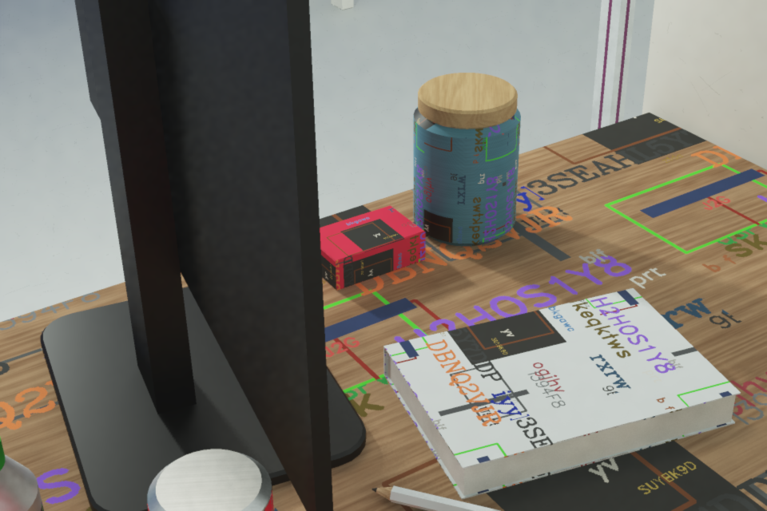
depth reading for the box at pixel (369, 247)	34.6 inches
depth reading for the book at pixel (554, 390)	28.9 inches
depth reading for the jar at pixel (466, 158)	34.7 inches
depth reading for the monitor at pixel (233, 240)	21.7 inches
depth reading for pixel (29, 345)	32.4 inches
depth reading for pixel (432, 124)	34.9 inches
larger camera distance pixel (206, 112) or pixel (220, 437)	pixel (220, 437)
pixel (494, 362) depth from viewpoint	29.9 inches
